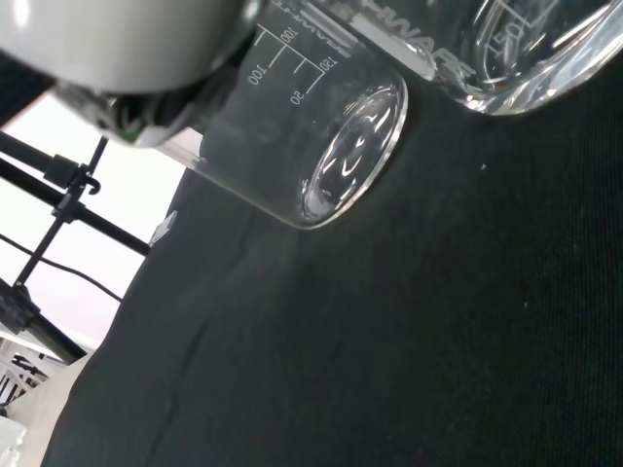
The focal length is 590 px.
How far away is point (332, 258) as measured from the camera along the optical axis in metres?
0.175

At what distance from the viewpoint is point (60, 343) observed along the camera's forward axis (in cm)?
58.4

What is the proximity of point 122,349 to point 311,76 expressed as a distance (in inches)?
8.97

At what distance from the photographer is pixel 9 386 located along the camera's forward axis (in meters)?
3.182

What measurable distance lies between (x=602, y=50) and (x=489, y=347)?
59 mm

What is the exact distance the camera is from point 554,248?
101 millimetres

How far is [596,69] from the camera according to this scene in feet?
0.374

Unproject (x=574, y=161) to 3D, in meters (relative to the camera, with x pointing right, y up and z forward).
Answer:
(0.047, 0.013, 0.108)

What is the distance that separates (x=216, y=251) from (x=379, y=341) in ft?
0.568

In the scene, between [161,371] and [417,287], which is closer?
[417,287]

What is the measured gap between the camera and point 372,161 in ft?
0.599

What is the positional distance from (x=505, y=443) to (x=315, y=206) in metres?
0.124

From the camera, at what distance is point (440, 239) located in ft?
0.432

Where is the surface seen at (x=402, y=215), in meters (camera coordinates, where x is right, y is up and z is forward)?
(0.023, 0.005, 0.152)

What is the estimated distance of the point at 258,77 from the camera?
0.215m

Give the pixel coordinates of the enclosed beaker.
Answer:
(321, 127)

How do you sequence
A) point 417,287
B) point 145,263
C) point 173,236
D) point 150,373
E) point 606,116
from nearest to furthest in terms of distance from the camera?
point 606,116 → point 417,287 → point 150,373 → point 173,236 → point 145,263

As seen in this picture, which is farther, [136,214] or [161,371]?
[136,214]
